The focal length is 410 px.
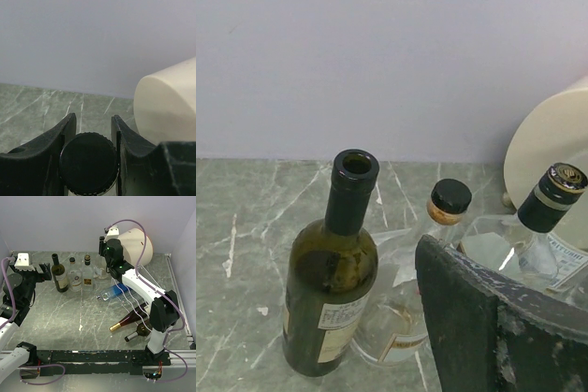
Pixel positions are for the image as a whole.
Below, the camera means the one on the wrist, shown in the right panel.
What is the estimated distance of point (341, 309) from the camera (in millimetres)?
324

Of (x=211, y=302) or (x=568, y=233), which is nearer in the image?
(x=568, y=233)

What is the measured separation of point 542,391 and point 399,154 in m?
0.643

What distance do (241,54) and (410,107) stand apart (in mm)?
267

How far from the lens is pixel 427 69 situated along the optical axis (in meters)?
0.606

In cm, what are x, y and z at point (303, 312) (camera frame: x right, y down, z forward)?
(-7.5, 9.9, 33.5)

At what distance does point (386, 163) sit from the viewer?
2.308ft

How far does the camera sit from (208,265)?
1.614 ft

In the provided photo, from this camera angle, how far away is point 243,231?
0.541 meters

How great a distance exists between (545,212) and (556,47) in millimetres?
391

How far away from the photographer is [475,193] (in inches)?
27.63

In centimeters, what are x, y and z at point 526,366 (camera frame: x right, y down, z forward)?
(2.5, 3.2, 8.1)

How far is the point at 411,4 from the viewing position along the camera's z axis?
1.750ft

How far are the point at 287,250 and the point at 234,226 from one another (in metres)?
0.087

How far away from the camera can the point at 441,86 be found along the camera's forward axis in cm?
63.3

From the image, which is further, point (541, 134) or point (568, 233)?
point (541, 134)

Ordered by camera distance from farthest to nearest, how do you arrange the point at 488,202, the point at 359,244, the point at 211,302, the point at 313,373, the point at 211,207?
1. the point at 488,202
2. the point at 211,207
3. the point at 211,302
4. the point at 313,373
5. the point at 359,244
